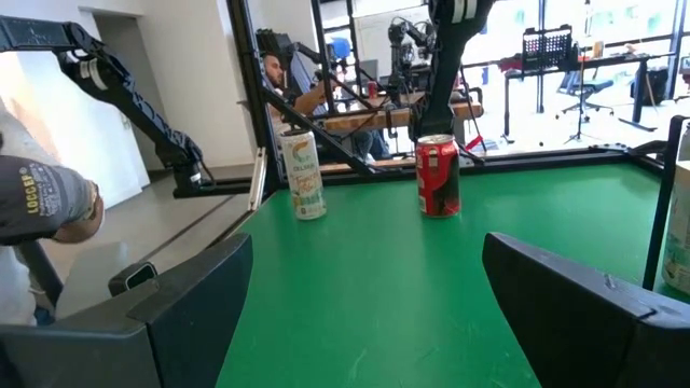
Query: Someone says the red can @ x=437, y=150 is nearer to the camera than the white can @ x=676, y=249. Are they right?
Result: no
Query: If the photo is rotated 180 degrees, on which side of the white can @ x=676, y=249 does the red can @ x=437, y=150 appear, right or left?
Result: right
Query: Measuring in pixels up from the bottom edge of the photo, is the red can @ x=437, y=150 at a greater height than the white can @ x=676, y=249?
Result: yes
Query: To drag a cursor across this photo from the red can @ x=437, y=150 to the white can @ x=676, y=249, which way would you move the mouse, right or left?
Result: right
